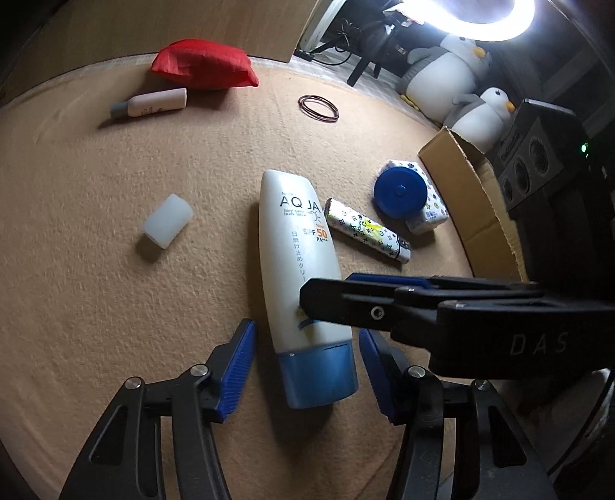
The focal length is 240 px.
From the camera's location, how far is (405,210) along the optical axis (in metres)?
0.191

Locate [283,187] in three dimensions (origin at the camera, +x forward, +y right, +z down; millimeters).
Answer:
(137, -15, -45)

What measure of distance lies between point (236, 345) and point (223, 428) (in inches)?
2.11

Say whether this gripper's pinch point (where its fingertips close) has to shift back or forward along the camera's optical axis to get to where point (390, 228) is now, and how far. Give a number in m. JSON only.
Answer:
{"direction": "forward", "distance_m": 0.073}

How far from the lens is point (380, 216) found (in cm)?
20.4

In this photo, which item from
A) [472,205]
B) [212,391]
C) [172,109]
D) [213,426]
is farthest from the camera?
[472,205]

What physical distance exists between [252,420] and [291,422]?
0.073ft

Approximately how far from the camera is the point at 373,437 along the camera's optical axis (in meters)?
0.125

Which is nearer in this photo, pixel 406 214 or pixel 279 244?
pixel 279 244

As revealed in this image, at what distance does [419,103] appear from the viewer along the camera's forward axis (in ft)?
1.370

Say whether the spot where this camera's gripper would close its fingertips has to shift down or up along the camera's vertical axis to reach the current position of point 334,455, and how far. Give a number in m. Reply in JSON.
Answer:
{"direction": "down", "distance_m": 0.086}

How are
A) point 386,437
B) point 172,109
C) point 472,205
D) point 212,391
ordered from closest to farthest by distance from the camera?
point 212,391 < point 386,437 < point 172,109 < point 472,205

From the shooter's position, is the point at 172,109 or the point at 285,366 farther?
the point at 172,109

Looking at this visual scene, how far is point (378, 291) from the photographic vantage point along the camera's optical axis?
0.276ft

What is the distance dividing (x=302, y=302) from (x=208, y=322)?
55 mm

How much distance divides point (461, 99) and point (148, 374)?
2.042ft

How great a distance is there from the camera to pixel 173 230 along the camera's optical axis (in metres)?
0.116

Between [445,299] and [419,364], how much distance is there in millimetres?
132

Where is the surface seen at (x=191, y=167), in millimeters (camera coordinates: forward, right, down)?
(144, -83, -68)

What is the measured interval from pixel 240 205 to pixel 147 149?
92 mm

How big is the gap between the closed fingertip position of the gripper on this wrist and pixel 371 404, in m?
0.074

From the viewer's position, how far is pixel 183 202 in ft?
0.398

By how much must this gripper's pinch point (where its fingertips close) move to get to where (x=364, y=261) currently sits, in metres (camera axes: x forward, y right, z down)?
(0.045, 0.043, -0.035)

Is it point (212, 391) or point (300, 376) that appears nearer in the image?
point (212, 391)

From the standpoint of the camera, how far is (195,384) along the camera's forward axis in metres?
0.067

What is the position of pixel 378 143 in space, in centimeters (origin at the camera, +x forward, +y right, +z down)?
(26.1, 8.7, -14.8)

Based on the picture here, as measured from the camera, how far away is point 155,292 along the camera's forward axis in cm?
10.8
